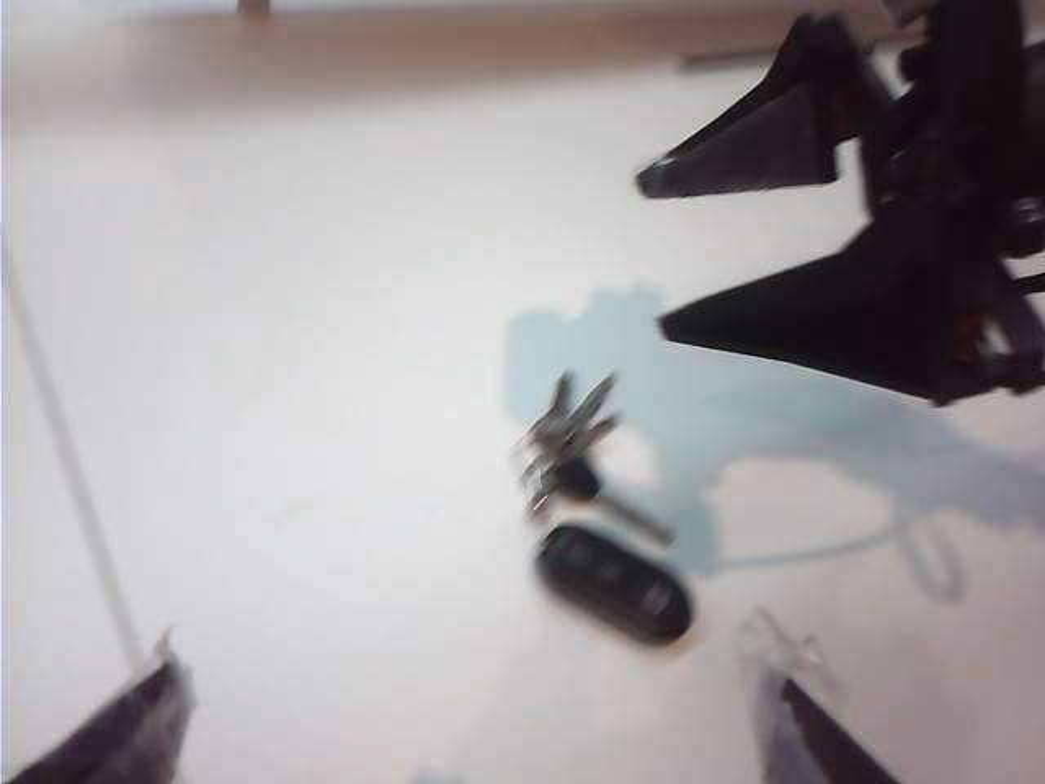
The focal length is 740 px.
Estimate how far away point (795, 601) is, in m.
0.337
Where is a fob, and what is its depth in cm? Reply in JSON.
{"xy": [585, 567], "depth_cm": 30.6}
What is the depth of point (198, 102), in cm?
47.1
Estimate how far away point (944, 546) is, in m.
0.377
